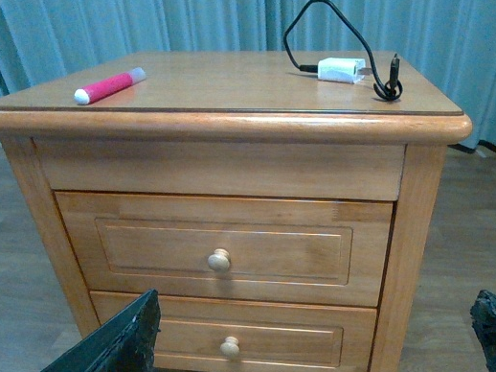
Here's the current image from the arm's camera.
[request] Give the along-axis distance from the fingertip plane to the drawer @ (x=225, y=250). Reply in plain English.
[reply] Counting only the direction the gripper points, the drawer is ahead of the jaw tips by 10.8 inches.
[request] How far ahead along the tool axis is the white plug adapter from the TCP? Reply in plain English.
[reply] The approach depth from the fingertips to the white plug adapter is about 14.7 inches.
[request] How far left or right should I steer the arm to line up with the white plug adapter? Reply in plain English.
[reply] Measured left/right from the fingertips, the white plug adapter sits 2.4 inches to the right.
[request] which way to nudge the arm for the drawer, left or right
Reply in plain English.
[reply] The lateral correction needed for the drawer is to the left.
